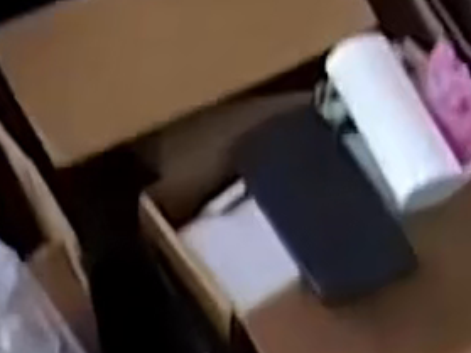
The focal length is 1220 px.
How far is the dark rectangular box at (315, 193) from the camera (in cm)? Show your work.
Edges: (264, 121), (377, 291)
Physical span ≈ 14.6 cm
Span in pixels = √((377 - 264)² + (291 - 121)²) = 204 px
Depth = focal length · physical span / span in pixels = 1220 · 14.6 / 204 = 87.3 cm
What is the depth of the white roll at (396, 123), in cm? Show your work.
Edges: (350, 38), (440, 202)
Physical span ≈ 13.6 cm
Span in pixels = √((440 - 350)² + (202 - 38)²) = 187 px
Depth = focal length · physical span / span in pixels = 1220 · 13.6 / 187 = 88.7 cm
